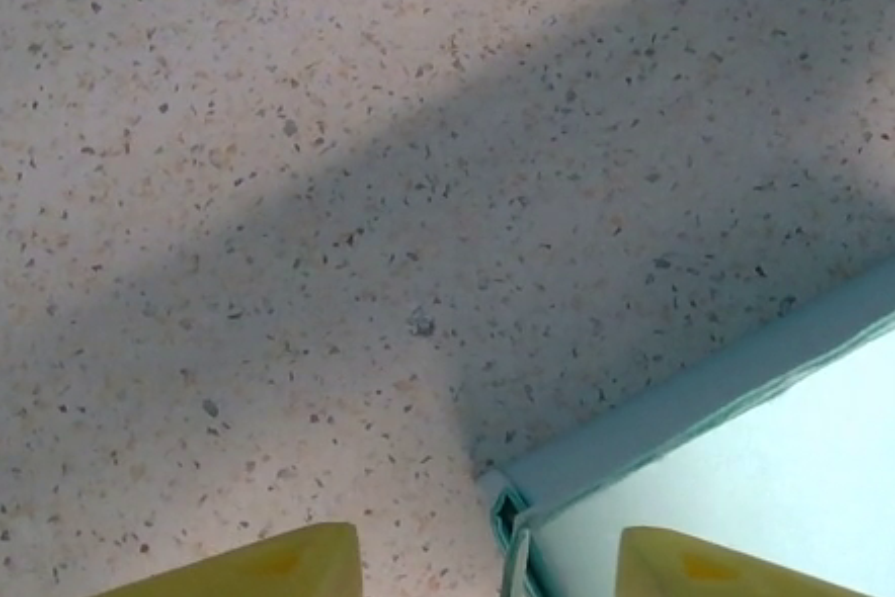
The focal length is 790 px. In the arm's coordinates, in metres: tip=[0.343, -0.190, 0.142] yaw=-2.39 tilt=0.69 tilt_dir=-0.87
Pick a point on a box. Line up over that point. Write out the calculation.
Box: at (843, 440)
Going straight down, the gripper lands at: (470, 500)
Offset right in the picture ≈ 0.055 m
Offset up in the picture ≈ 0.015 m
Picture right, in the arm's axes = (cos(yaw), sin(yaw)) = (cos(-2.39), sin(-2.39)) = (-0.731, -0.683)
Picture up, in the arm's axes = (-sin(yaw), cos(yaw)) = (0.683, -0.731)
Move = offset right × picture right + offset up × picture up = 0.055 × (-0.731, -0.683) + 0.015 × (0.683, -0.731) = (-0.030, -0.049) m
Target = tip + move = (0.343, -0.190) + (-0.030, -0.049) = (0.313, -0.239) m
Length of the move = √((-0.030)² + (-0.049)²) = 0.057 m
Lined up before moving (within 0.02 m)? 0.057 ≥ 0.02, so no
